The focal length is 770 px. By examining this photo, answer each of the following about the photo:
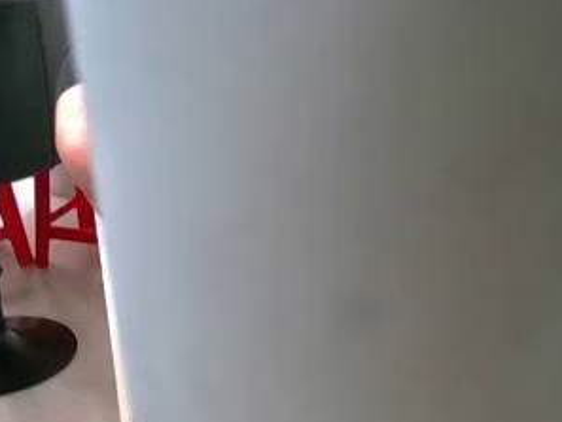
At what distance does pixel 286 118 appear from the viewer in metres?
0.046

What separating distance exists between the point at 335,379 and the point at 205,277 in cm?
1.1

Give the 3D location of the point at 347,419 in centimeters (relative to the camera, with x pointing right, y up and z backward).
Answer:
(0.4, -1.4, -4.9)

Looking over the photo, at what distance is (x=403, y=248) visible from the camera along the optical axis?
0.045 meters

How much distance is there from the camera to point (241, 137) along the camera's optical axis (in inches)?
1.89

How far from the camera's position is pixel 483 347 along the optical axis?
45 millimetres

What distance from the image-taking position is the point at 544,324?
44mm

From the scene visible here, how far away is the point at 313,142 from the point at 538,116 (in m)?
0.013

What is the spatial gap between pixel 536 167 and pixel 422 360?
1.3cm

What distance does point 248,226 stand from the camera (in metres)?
0.049

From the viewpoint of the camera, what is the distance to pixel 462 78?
4.3cm

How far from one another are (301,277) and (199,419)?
15 mm

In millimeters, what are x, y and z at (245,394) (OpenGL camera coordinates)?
(-2, -13, -52)

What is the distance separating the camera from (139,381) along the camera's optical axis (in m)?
0.060

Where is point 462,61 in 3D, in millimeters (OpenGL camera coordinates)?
(10, 8, -43)

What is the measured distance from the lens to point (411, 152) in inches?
1.74
